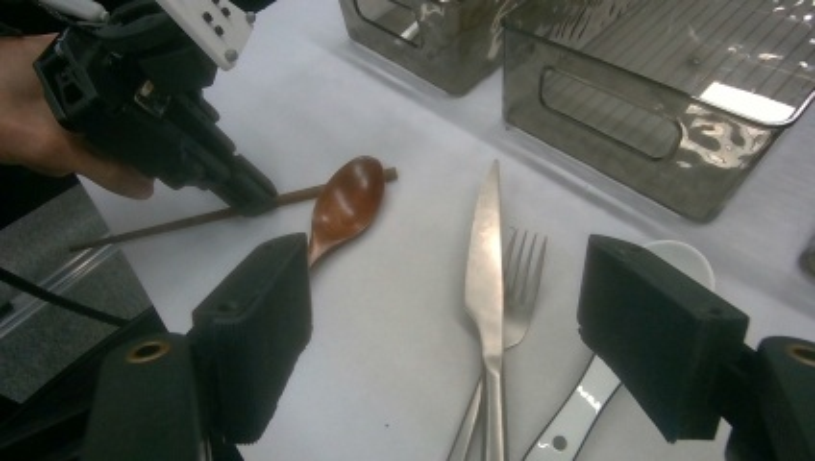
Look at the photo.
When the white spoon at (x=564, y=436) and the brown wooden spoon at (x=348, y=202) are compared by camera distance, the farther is the brown wooden spoon.
